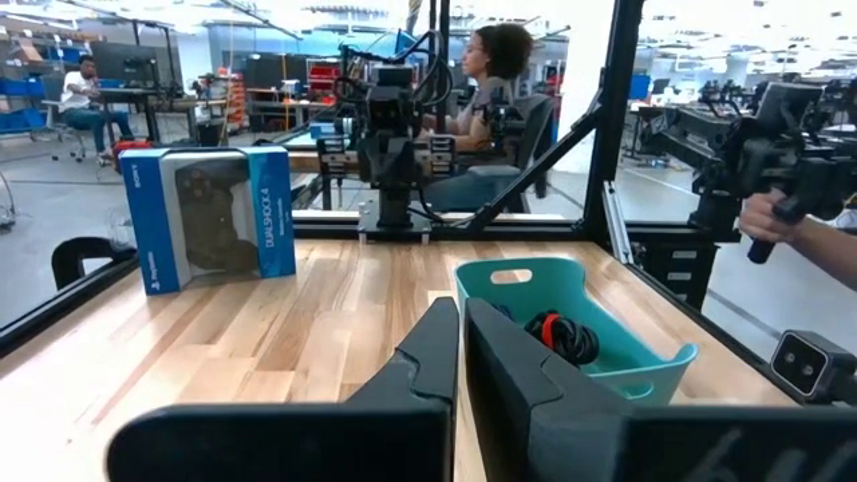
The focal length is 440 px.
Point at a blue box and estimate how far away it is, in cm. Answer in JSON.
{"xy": [209, 194], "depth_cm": 52.7}
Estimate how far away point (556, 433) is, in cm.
5.1
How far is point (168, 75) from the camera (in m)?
4.332
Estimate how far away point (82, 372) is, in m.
0.379
